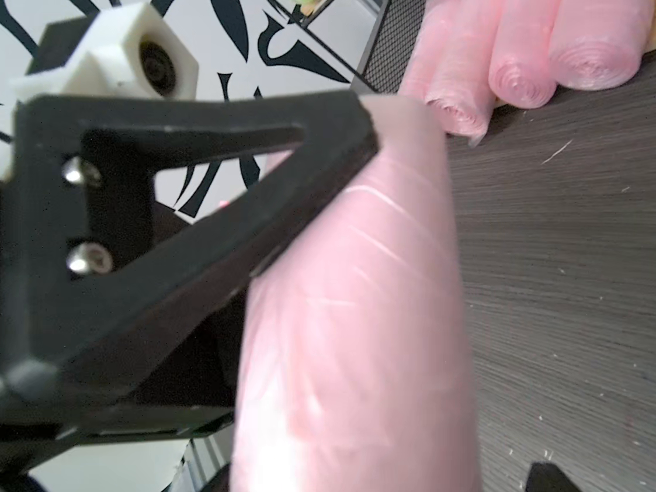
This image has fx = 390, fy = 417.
[request] How far from the camera would you say point (x=610, y=205) is?
[reply] 20.8 cm
[request] Tell me if point (x=579, y=262) is nearer to the camera than 40 cm. Yes or no?
[reply] yes
[request] does the camera sit more than 100 cm from point (x=328, y=46)
Yes or no?
[reply] no
